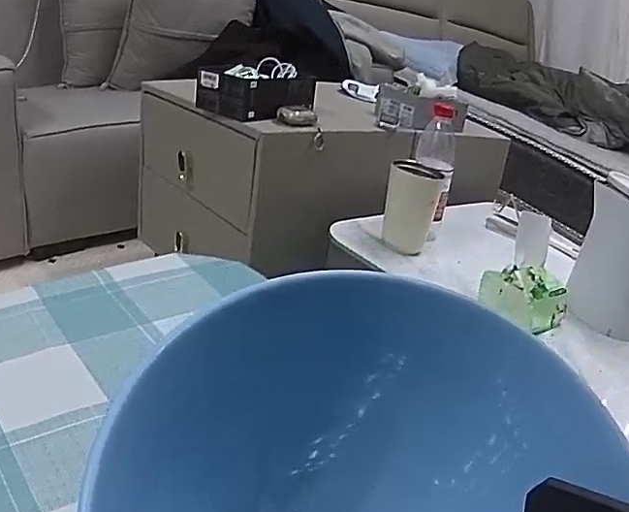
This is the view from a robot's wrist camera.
Question: Between the spot at pixel [63, 319] and the spot at pixel [339, 300], how far is it, in centimeters?
Answer: roughly 35 cm

Question: Between the spot at pixel [421, 15] and the spot at pixel [94, 234], how far is it, in centimeters?
Answer: roughly 202 cm

Question: Between the spot at pixel [577, 14] and the spot at pixel [451, 306], how far is it, in centimeters?
Answer: roughly 361 cm

